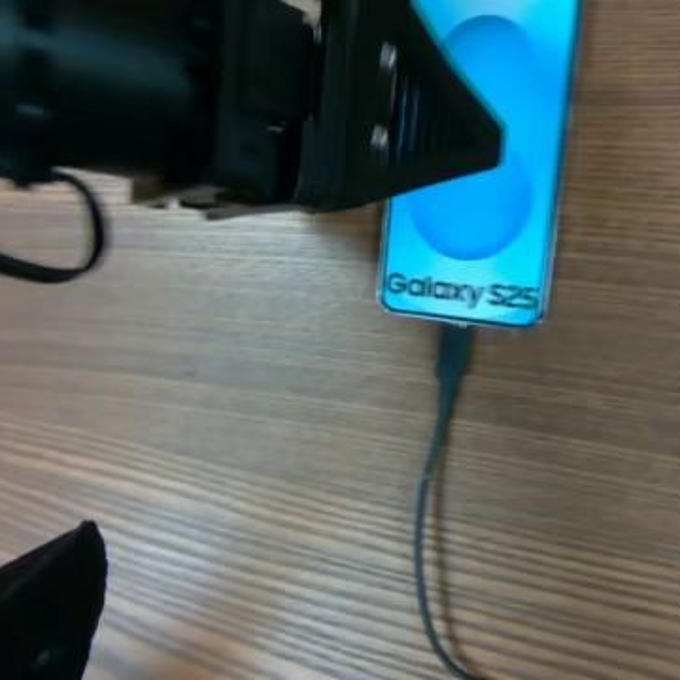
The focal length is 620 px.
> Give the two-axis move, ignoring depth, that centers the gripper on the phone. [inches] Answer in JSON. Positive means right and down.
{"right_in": 1.1, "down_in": -0.3}
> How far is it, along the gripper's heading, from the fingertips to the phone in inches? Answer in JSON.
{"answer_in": 6.8}
